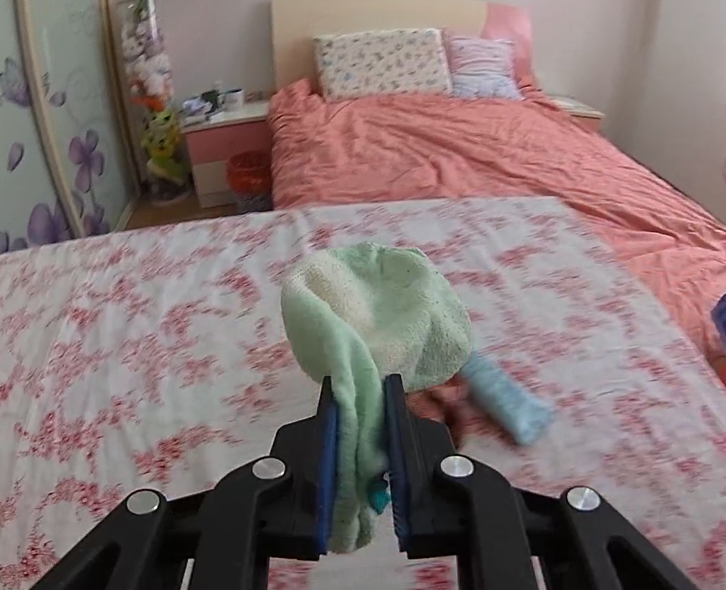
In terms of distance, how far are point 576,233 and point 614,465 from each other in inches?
11.67

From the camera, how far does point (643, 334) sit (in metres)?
0.306

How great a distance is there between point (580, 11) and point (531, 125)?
1381 millimetres

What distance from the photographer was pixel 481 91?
1911 millimetres

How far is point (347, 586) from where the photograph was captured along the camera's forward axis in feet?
0.563

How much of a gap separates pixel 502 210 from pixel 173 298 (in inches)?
14.71

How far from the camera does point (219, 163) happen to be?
72.70 inches

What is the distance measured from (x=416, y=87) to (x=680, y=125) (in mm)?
1981

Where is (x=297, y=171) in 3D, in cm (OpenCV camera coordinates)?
(-20.4, -38.3, 122.7)

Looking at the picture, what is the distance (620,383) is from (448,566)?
0.631ft

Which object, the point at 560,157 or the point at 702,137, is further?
the point at 702,137

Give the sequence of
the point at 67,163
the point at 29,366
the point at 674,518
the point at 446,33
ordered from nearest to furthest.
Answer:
the point at 674,518 < the point at 29,366 < the point at 67,163 < the point at 446,33

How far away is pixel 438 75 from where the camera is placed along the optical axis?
1865 millimetres

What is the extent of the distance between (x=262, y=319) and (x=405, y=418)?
248 millimetres

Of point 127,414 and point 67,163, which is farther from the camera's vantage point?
point 67,163

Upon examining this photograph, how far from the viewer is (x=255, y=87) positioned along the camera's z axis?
198.8 cm

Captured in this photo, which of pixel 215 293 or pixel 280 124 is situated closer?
pixel 215 293

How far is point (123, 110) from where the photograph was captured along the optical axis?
181.8cm

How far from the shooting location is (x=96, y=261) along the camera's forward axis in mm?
389

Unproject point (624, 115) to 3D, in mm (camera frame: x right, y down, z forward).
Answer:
(2056, -1397, 2537)

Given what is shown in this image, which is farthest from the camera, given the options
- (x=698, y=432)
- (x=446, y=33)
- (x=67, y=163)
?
(x=446, y=33)

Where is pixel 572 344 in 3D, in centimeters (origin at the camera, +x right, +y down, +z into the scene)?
(16.8, 4.1, 30.1)

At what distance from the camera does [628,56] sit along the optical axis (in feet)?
7.280
